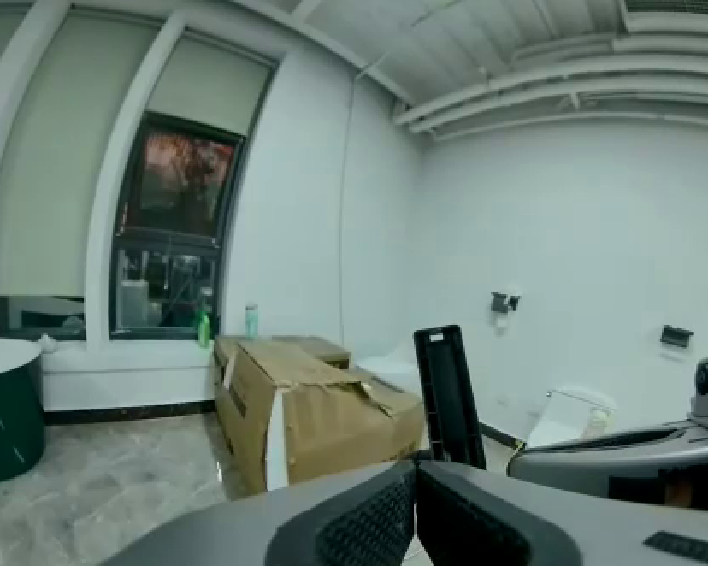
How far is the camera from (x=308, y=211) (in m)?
1.898

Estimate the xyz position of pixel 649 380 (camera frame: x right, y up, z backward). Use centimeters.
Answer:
(161.7, -47.2, -77.8)

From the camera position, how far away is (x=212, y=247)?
178.8 centimetres

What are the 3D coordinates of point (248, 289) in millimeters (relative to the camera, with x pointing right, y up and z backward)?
(-685, -31, -1693)

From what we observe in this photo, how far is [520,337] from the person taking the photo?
1476 mm

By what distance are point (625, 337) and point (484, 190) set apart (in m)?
1.475

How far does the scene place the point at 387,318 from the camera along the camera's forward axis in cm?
228.8

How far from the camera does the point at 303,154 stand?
1.844m

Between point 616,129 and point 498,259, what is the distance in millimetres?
1288

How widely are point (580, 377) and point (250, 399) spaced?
1.758m

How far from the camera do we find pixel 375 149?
2160 millimetres

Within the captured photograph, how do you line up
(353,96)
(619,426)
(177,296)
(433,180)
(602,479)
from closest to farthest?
(602,479), (619,426), (177,296), (353,96), (433,180)

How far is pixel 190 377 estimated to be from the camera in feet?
4.988

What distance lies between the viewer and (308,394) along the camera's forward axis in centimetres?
75.0

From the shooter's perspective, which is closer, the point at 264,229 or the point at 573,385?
the point at 573,385

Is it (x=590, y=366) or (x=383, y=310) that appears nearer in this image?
(x=590, y=366)

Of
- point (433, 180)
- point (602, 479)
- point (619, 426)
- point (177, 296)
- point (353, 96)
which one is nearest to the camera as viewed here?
point (602, 479)

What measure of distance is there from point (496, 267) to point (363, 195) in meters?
1.200

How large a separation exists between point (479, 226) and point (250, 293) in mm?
1720

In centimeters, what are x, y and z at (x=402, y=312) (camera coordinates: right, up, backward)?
(44.9, -26.6, -236.8)

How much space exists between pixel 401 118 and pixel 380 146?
1.042ft

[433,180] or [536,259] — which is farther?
[433,180]

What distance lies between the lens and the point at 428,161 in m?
2.394
